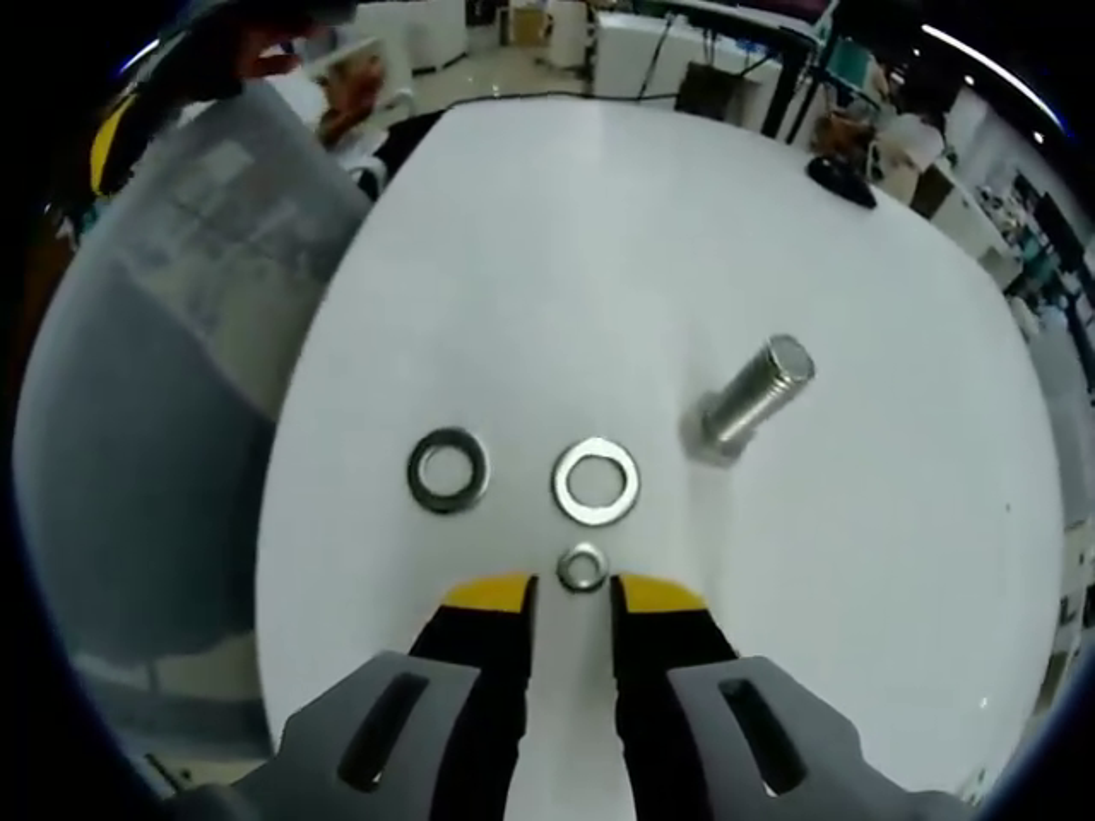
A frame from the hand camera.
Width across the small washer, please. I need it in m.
~0.019 metres

